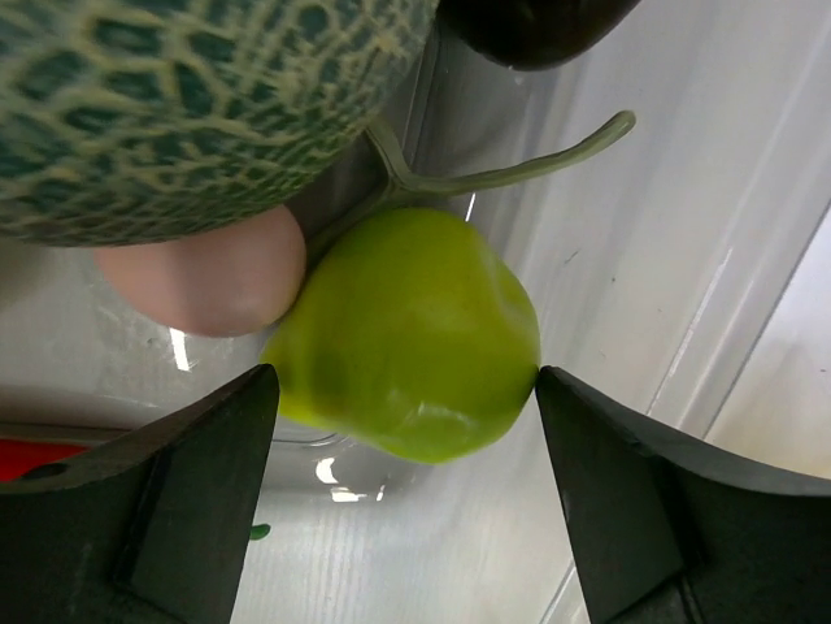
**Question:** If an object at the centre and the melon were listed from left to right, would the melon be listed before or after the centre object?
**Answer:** Before

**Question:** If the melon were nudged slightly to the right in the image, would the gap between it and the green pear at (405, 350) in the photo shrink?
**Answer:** Yes

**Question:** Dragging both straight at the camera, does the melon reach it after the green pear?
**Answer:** No

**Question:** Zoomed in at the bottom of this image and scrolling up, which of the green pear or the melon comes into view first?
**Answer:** The green pear

